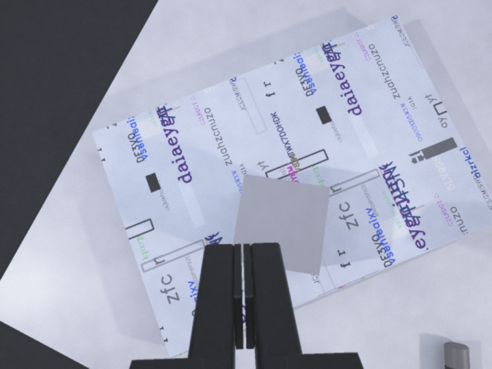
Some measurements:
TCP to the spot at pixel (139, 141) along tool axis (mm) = 128
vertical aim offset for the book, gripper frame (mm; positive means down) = -18
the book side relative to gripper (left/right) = right
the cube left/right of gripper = right
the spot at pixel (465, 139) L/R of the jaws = right
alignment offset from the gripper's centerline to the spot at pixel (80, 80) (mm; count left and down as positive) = (+122, -47)
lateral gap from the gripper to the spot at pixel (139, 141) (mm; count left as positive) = +68
